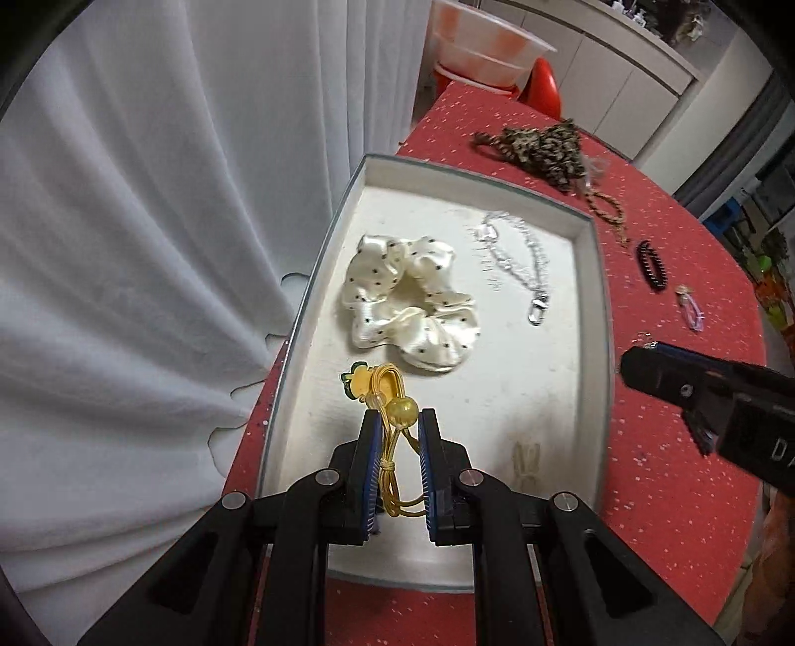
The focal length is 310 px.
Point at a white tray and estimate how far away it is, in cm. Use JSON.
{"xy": [596, 298], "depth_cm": 20.6}
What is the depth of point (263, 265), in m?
0.468
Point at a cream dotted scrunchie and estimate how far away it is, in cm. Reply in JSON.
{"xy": [408, 308], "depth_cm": 18.7}
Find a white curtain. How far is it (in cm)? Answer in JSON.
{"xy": [149, 249], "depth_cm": 23.0}
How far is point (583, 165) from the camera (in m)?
0.262
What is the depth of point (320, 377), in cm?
19.2
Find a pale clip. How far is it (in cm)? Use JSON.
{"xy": [527, 462], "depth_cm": 18.6}
